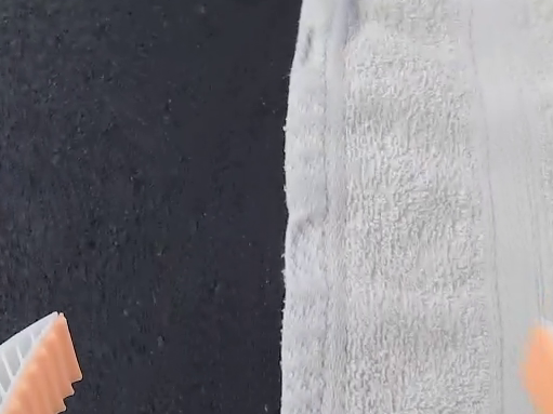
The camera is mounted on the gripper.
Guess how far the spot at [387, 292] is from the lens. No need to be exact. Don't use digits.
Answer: eighteen centimetres
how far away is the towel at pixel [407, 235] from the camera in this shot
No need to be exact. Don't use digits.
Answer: nineteen centimetres
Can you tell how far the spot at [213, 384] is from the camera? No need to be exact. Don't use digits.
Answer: seventeen centimetres
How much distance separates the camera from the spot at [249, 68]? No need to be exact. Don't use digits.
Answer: twenty-one centimetres
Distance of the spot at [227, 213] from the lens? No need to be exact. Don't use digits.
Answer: nineteen centimetres
